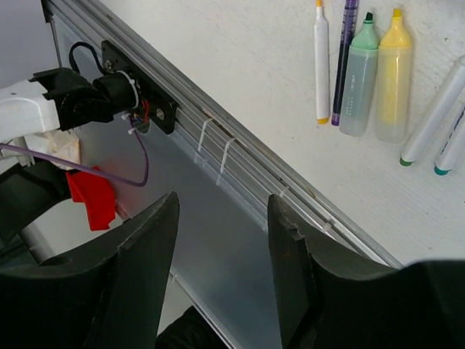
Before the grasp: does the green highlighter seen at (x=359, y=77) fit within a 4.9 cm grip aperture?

yes

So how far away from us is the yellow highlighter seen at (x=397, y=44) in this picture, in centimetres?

about 24.0 cm

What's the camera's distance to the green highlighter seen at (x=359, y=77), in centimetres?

about 27.0 cm

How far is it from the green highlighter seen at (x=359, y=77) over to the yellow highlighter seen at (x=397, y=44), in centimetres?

about 3.8 cm

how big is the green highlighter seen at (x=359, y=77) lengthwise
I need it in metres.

about 0.103 m

